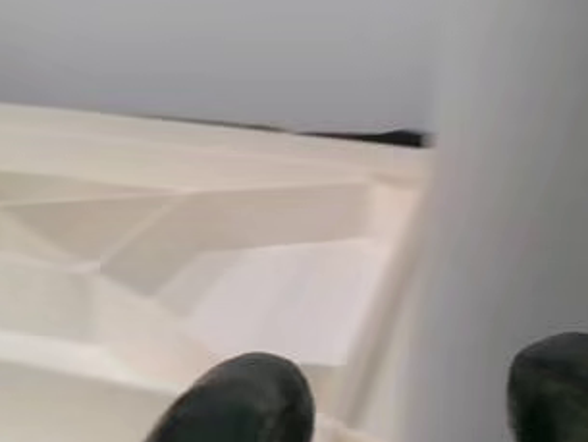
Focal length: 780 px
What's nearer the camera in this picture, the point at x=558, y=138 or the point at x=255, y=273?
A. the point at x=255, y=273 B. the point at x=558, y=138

B

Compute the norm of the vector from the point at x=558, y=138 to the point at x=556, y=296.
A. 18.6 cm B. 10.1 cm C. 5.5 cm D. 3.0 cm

D

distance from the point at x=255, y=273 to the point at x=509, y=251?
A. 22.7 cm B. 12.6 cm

A

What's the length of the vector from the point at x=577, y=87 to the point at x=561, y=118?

0.6 cm

